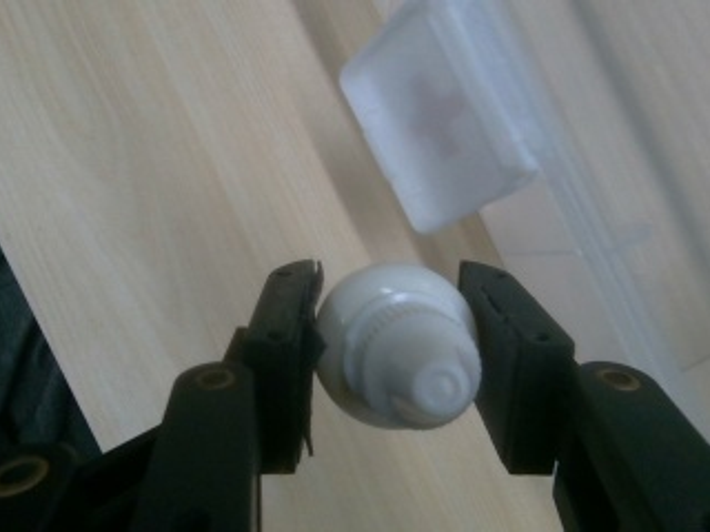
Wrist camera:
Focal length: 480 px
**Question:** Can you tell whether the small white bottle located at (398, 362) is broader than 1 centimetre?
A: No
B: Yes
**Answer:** B

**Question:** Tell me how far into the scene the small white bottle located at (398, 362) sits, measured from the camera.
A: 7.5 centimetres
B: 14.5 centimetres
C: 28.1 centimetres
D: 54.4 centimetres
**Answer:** A

